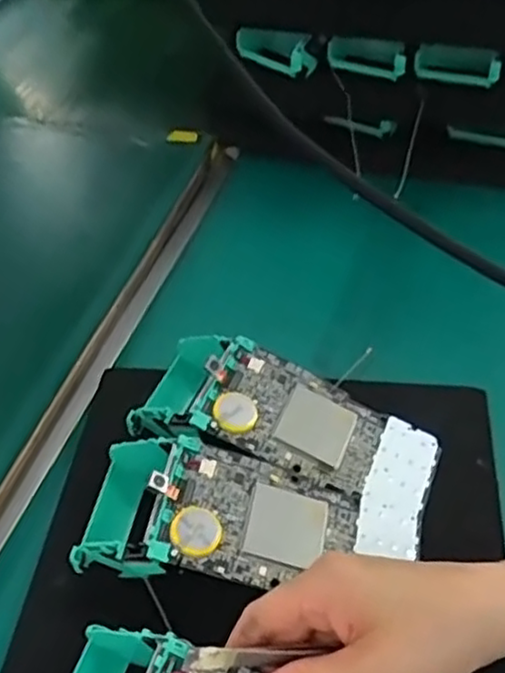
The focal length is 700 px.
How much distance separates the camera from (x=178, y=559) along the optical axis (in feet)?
1.056

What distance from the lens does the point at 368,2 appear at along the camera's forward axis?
585 mm

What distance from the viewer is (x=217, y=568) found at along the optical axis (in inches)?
12.75

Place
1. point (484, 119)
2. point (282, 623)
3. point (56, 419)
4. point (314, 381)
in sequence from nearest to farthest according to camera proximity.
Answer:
point (282, 623) → point (314, 381) → point (56, 419) → point (484, 119)

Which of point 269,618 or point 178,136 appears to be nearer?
point 269,618

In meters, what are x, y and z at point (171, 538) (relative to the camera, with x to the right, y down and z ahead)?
(-0.038, 0.096, 0.327)

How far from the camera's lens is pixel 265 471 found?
1.193ft

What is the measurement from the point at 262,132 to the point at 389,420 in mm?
331

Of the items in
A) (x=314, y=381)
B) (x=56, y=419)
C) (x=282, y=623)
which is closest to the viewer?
(x=282, y=623)

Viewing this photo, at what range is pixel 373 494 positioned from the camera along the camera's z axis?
374 mm

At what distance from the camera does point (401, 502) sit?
375 millimetres

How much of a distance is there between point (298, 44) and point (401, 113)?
10.7 cm

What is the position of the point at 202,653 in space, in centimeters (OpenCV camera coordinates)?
(-2.0, 13.0, 27.6)

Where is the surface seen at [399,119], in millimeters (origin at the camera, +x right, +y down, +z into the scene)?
(131, -190, 629)

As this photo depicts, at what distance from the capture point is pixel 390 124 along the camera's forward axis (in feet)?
2.045

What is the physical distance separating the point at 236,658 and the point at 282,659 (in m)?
0.021

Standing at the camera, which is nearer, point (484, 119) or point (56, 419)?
point (56, 419)

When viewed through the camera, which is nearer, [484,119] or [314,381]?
[314,381]

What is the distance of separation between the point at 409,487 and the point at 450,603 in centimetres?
12.0

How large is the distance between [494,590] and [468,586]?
11 mm

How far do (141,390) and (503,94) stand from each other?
0.385 metres

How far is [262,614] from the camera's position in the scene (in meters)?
0.292

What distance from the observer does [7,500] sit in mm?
408
